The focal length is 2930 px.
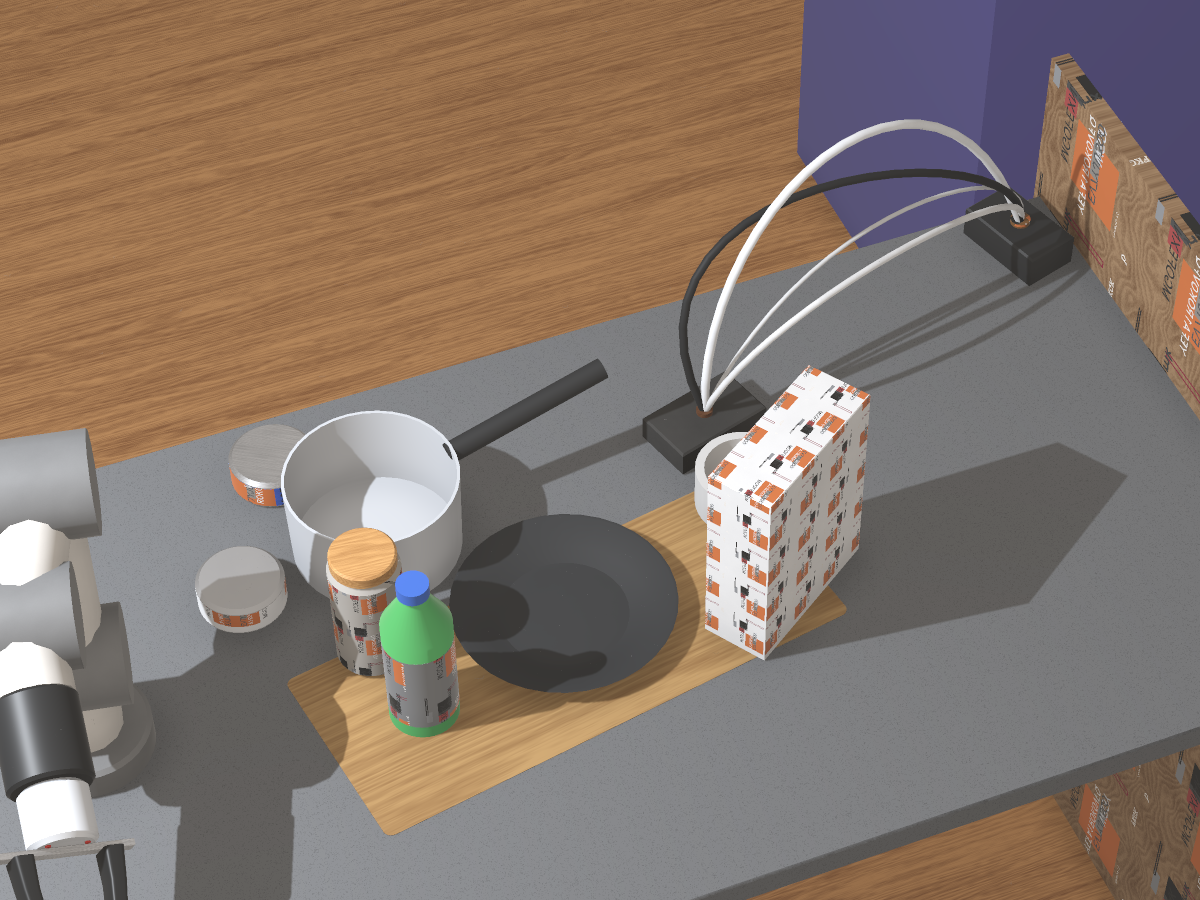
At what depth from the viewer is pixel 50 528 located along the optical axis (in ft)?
8.047

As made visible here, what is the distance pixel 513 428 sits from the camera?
9.220ft

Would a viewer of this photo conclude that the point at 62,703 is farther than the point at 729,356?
No

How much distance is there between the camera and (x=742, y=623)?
2718mm

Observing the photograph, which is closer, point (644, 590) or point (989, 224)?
point (644, 590)

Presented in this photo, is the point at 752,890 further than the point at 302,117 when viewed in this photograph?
No

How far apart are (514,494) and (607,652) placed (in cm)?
22.1

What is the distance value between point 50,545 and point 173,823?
0.317 metres

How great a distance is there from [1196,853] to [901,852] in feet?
1.459

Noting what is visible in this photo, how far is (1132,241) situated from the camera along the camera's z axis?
2.962m

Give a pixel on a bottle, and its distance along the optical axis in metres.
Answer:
(419, 659), 2.597 metres

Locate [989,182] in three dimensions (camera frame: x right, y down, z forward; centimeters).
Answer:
(39.5, -27.1, 296.9)

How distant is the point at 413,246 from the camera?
430.8 cm

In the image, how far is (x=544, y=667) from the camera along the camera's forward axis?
2.727m

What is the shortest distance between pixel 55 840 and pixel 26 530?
0.262 metres

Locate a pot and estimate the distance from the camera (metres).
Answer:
(396, 480), 2.888 metres

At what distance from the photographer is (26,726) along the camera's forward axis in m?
2.397

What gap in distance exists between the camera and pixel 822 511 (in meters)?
2.691

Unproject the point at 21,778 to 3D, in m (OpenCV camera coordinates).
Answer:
(-0.471, 0.268, 2.385)
